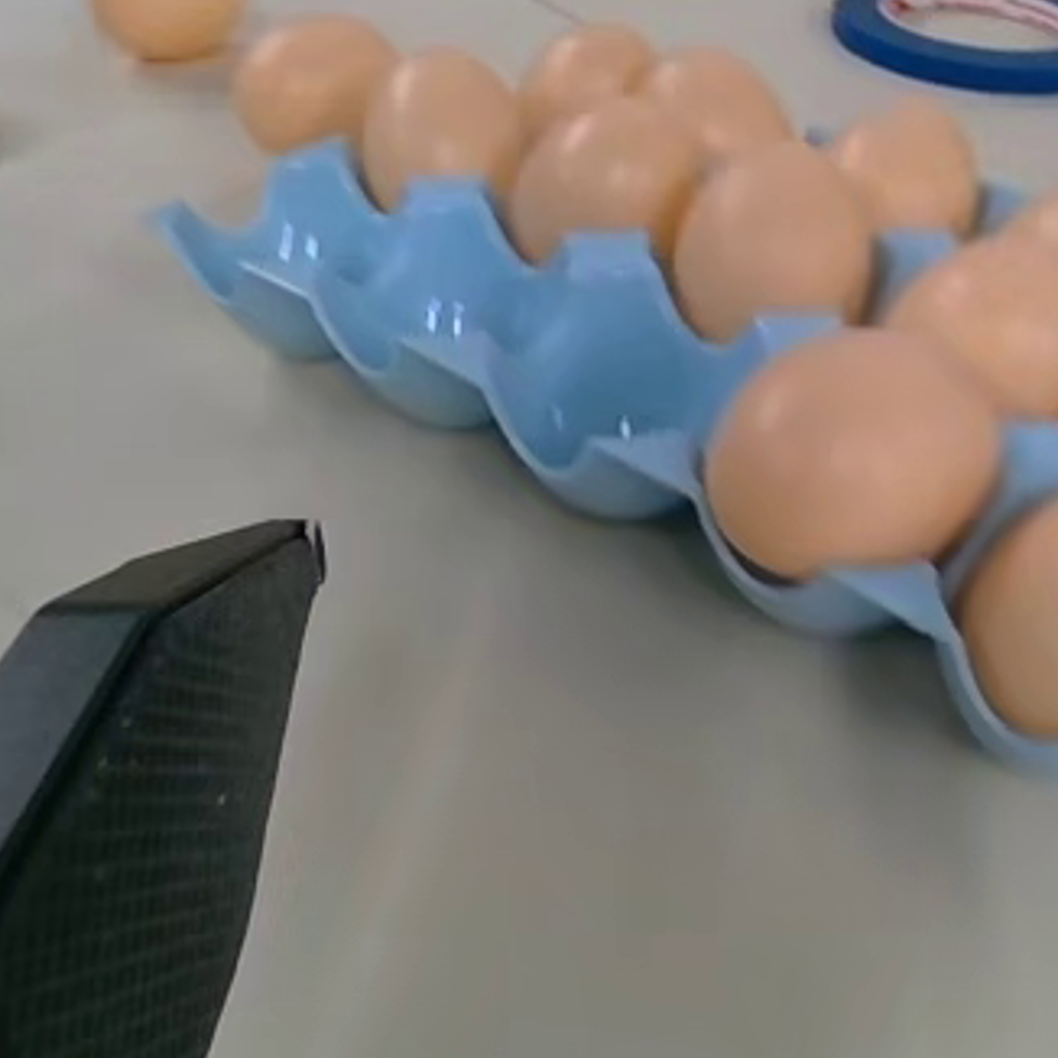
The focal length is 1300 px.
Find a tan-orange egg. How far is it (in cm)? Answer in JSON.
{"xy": [858, 452], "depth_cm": 19.6}
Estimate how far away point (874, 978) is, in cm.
17.5
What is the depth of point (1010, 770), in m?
0.208
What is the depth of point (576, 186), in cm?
28.6
